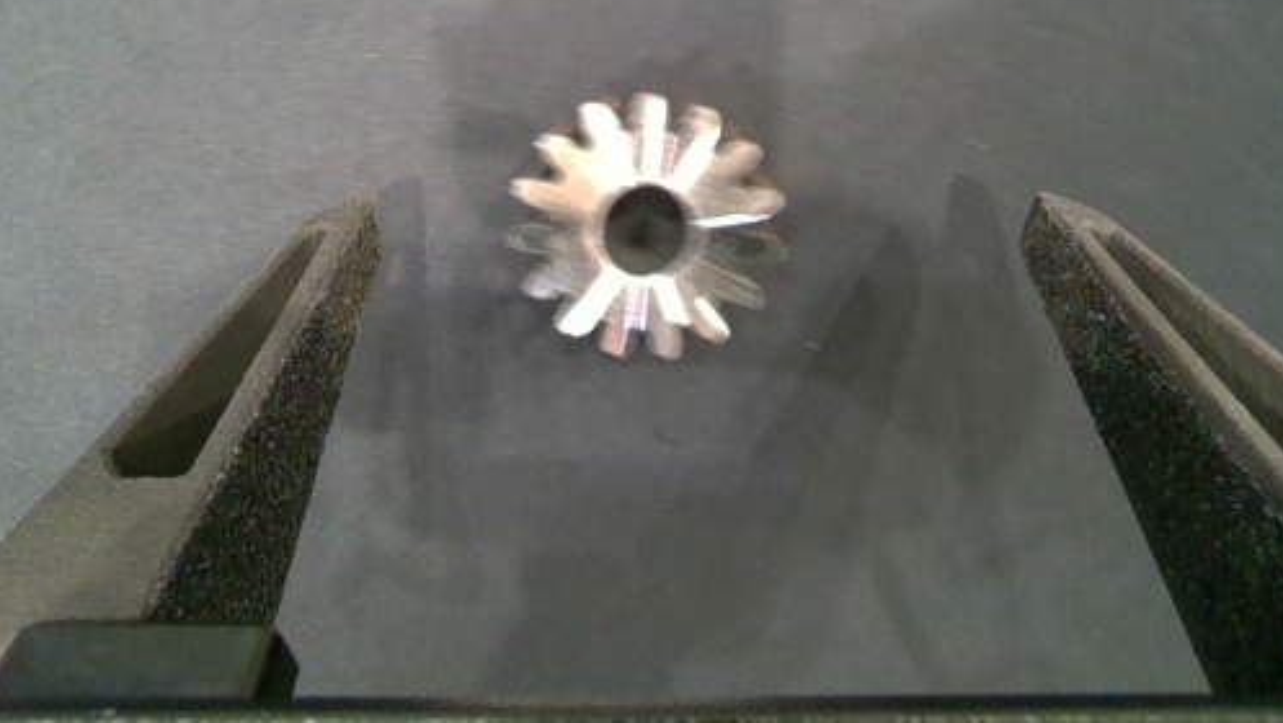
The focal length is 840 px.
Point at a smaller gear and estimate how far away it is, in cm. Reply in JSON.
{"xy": [638, 262], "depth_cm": 13.1}
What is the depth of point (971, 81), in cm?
14.6
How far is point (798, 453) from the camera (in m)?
0.165
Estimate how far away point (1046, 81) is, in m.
0.145
